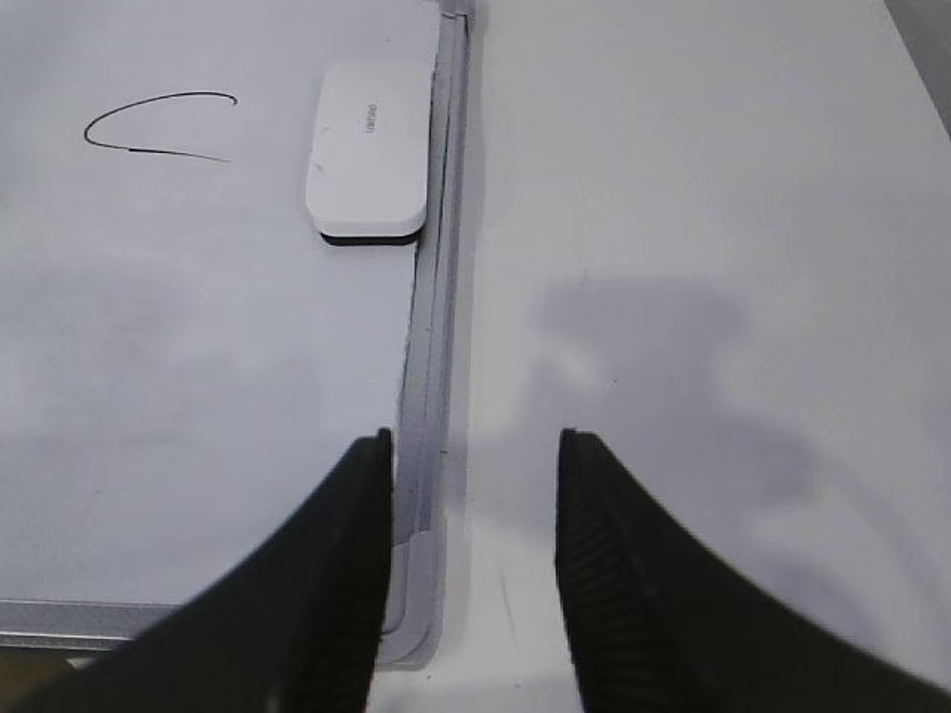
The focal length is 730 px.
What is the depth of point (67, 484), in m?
0.308
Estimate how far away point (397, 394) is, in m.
0.333
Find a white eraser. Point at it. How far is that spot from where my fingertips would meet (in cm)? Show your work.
Where the fingertips would meet: at (471, 482), depth ≈ 12.1 cm
White eraser: at (367, 174), depth ≈ 37.4 cm
Ahead = object depth − fingertip depth = 37.4 − 12.1 = 25.3 cm
Right of the fingertips ≈ -5.6 cm
Down from the fingertips ≈ -10.5 cm
Distance = √(ahead² + right² + down²) = √(25.3² + (-5.6)² + (-10.5)²) = 28.0 cm
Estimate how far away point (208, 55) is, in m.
0.472
